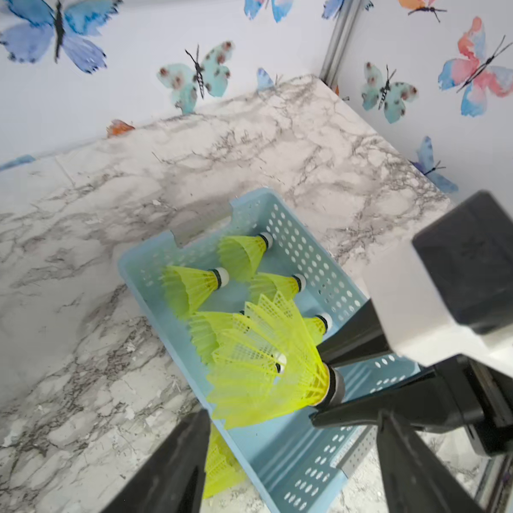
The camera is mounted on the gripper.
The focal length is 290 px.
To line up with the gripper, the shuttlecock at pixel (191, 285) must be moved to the right in this image.
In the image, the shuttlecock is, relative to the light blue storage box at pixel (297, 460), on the left.
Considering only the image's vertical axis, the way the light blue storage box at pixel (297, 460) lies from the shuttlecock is down.
